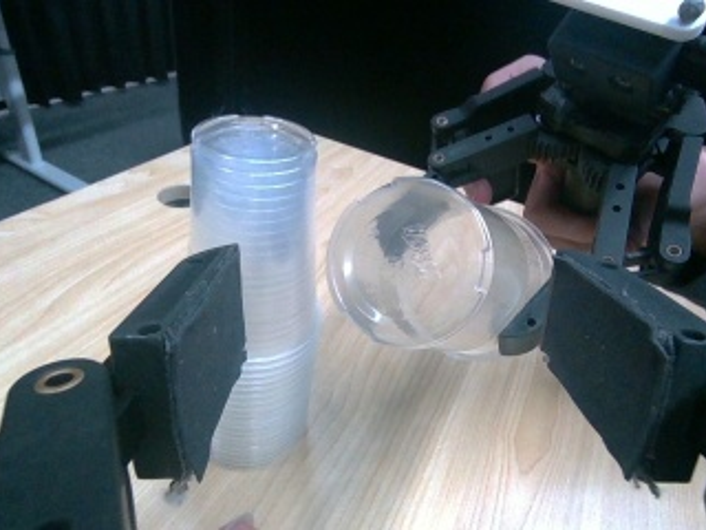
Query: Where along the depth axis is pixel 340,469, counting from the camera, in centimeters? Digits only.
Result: 28.0
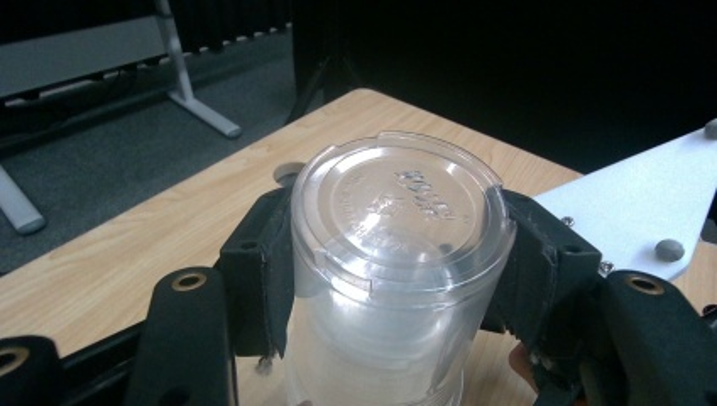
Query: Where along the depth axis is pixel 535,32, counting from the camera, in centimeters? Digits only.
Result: 84.3
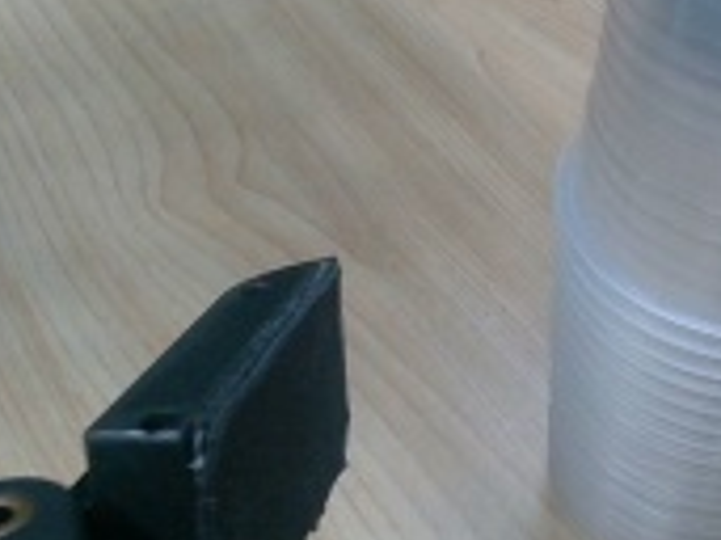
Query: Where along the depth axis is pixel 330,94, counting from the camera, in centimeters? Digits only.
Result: 35.2
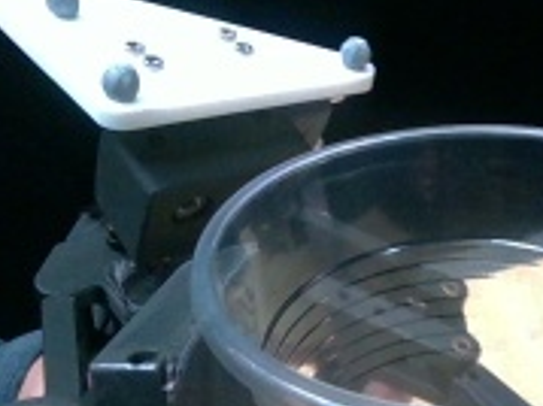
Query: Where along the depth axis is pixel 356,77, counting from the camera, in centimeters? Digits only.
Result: 15.1
